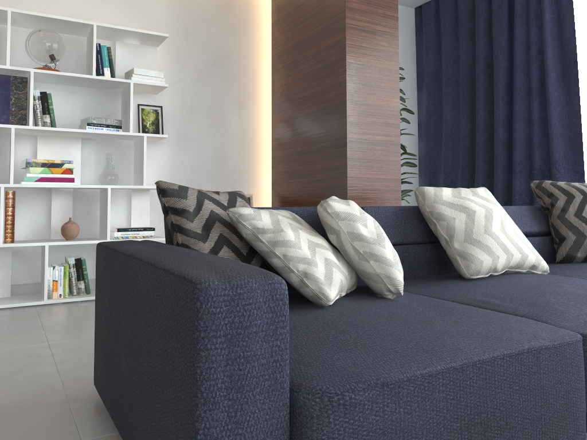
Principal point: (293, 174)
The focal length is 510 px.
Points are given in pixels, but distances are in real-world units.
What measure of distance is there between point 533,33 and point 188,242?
11.5 ft

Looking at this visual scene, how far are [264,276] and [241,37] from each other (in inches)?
141

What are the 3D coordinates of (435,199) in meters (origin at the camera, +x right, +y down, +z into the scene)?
(0.61, 0.10, 2.16)

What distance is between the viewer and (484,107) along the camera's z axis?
4.30 meters

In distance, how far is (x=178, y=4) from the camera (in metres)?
3.95

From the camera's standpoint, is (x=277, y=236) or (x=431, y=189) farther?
(x=431, y=189)

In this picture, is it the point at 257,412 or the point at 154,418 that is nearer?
the point at 257,412

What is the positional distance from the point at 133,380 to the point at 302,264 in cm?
54

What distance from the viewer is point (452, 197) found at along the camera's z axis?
219 cm

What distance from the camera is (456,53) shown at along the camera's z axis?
462cm

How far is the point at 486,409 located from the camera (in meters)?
1.06

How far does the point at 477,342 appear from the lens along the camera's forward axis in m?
1.15

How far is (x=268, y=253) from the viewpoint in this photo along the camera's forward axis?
1.49 m

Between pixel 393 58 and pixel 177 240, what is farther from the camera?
pixel 393 58

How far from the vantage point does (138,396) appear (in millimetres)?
1136

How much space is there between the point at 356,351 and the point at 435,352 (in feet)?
0.56

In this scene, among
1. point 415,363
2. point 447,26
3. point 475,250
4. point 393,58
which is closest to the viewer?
point 415,363

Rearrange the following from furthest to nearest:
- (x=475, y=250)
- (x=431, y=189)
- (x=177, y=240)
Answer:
(x=431, y=189)
(x=475, y=250)
(x=177, y=240)

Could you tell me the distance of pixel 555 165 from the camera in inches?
147

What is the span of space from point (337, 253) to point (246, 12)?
10.1ft

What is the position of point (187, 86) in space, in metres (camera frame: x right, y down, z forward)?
(-0.83, -0.69, 3.95)

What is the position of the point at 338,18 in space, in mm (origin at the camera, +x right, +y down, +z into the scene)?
(300, -1045, 3374)

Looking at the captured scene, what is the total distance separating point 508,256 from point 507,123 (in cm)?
237
